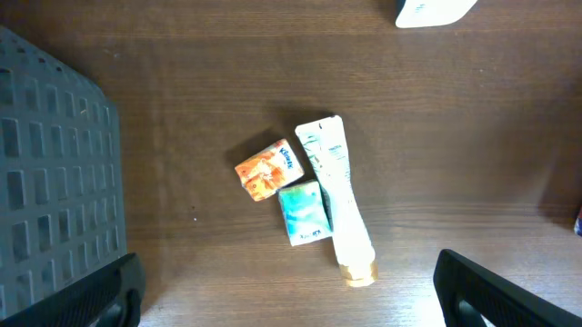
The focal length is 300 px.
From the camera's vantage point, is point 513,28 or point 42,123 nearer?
point 42,123

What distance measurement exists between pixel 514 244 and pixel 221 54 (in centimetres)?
48.4

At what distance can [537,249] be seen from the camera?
1.354ft

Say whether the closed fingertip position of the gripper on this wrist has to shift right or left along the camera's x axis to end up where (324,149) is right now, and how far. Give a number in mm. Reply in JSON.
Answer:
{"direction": "right", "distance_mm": 39}

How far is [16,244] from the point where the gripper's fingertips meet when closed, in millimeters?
219

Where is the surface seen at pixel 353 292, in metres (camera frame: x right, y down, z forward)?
(0.084, 0.176, 0.405)

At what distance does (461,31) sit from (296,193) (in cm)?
31.9

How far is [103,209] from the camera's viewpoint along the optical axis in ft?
1.100

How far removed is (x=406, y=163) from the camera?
0.403m

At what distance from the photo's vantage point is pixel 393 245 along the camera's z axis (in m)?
0.406

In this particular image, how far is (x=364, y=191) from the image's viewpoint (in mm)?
402

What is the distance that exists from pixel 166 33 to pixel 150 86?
0.074m

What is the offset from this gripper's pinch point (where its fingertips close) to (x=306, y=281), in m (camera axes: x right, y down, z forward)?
(0.021, 0.126, 0.307)

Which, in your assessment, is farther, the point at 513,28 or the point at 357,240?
the point at 513,28

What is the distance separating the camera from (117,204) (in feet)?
1.227

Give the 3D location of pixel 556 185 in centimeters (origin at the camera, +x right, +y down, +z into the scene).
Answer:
(37.3, 3.0, 41.1)

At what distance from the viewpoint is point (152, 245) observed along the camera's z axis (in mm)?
394

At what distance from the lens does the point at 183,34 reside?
0.389m

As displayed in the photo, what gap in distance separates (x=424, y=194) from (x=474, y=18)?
25.3cm

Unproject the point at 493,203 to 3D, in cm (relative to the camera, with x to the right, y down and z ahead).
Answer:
(28.1, 5.5, 40.9)

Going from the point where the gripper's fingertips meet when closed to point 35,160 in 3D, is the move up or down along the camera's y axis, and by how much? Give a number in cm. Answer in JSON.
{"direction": "up", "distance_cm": 3.7}

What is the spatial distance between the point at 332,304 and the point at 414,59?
35.4cm

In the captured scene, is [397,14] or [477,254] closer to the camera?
[397,14]

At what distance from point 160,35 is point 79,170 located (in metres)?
0.204

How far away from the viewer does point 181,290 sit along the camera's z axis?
397 mm

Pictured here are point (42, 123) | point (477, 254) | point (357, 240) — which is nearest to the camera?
point (42, 123)

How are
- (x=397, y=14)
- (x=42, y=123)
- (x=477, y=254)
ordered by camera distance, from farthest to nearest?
1. (x=477, y=254)
2. (x=397, y=14)
3. (x=42, y=123)
